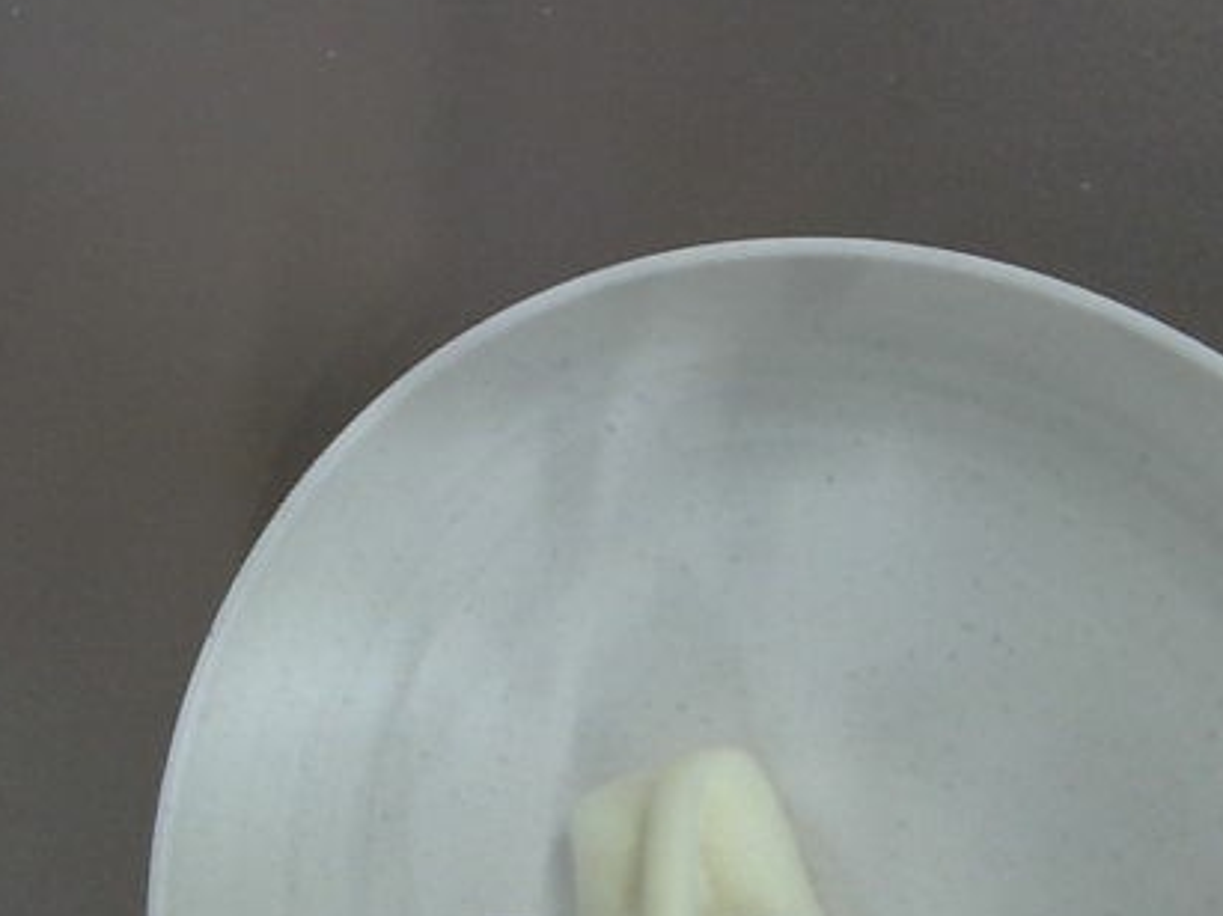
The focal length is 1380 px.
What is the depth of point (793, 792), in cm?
21.0
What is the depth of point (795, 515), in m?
0.215
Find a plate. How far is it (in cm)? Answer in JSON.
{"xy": [1081, 646], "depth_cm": 19.8}
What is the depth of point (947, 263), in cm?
19.2
